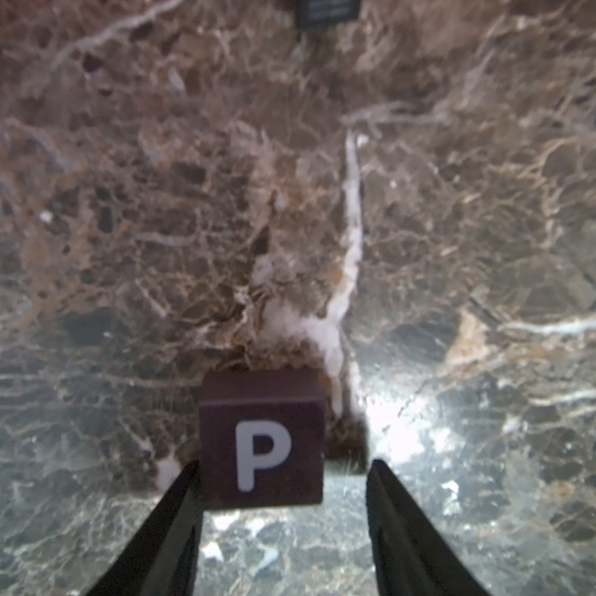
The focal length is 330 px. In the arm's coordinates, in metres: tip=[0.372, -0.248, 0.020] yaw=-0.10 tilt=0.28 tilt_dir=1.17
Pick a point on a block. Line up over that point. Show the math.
Block: at (260, 408)
Spot straight below the gripper: (285, 479)
Gap right in the image ~ -0.007 m
Gap up in the image ~ 0.028 m
Image right, in the arm's axes = (cos(yaw), sin(yaw)) = (cos(-0.10), sin(-0.10)) = (0.995, -0.100)
Image up, in the arm's axes = (-sin(yaw), cos(yaw)) = (0.100, 0.995)
Move = gap right * image right + gap up * image up = -0.007 * (0.995, -0.100) + 0.028 * (0.100, 0.995) = (-0.004, 0.029) m
New position = tip + move = (0.372, -0.248) + (-0.004, 0.029) = (0.368, -0.219) m
Distance to move = sqrt((-0.004)**2 + 0.029**2) = 0.029 m
Already lined up (within 0.02 m)? 0.029 >= 0.02, so no
